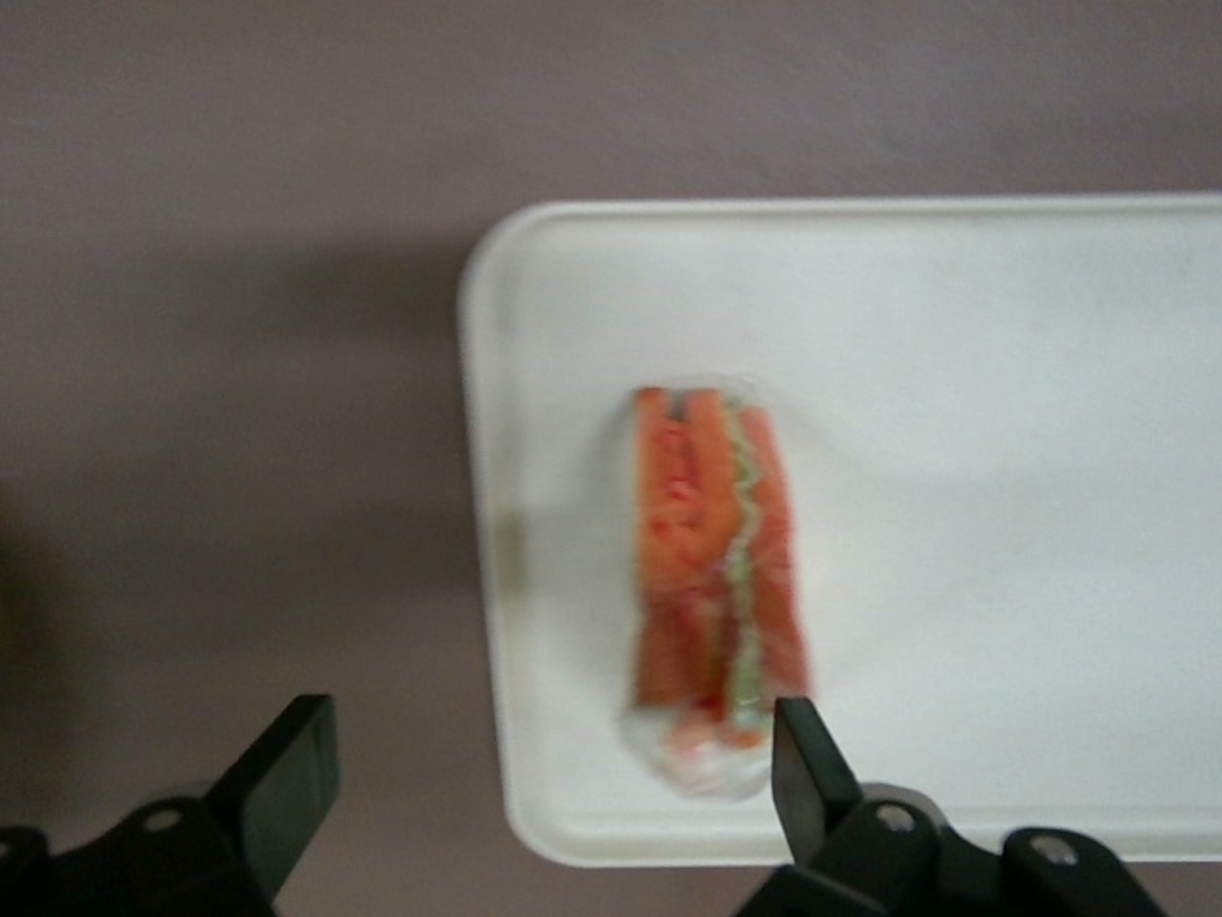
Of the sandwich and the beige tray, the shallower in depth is the sandwich.
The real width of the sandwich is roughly 4 centimetres.
